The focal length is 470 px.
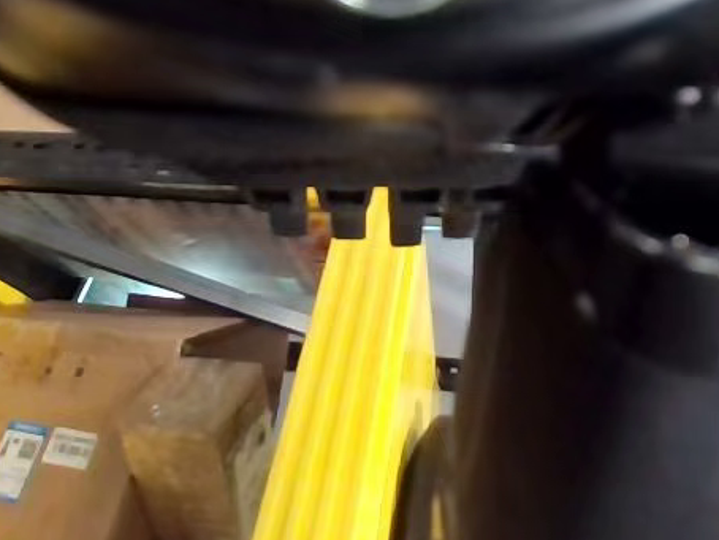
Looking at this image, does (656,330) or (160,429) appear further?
(160,429)

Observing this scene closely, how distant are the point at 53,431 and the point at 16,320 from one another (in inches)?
5.51

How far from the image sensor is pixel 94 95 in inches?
2.03

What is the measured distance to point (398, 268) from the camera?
263 millimetres

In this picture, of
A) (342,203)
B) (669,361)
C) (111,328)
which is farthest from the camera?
(111,328)

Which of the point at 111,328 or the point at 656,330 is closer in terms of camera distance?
the point at 656,330

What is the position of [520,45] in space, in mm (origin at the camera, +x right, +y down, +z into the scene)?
(15, -21, 44)

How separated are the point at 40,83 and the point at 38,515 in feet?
1.677

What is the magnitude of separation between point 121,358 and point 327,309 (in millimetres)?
315

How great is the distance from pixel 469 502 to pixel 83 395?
501 millimetres

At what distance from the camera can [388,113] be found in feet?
0.166

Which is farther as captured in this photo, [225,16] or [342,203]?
[342,203]

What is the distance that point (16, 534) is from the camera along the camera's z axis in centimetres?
42.7

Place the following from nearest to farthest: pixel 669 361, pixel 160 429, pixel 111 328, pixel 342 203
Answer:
pixel 669 361
pixel 342 203
pixel 160 429
pixel 111 328

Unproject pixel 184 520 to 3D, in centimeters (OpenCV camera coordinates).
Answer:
(-15.7, 22.6, 43.2)

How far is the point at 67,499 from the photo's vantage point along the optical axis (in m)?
0.430

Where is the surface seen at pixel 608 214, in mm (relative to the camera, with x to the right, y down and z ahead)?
(25, -6, 46)

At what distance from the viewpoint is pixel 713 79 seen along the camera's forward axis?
4.7 centimetres

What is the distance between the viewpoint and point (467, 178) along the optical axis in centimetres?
5.8

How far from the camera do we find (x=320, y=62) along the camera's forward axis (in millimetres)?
46

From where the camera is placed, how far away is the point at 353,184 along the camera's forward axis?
0.213 feet

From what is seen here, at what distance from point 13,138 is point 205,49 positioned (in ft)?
1.515

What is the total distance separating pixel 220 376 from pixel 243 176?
1.360 ft
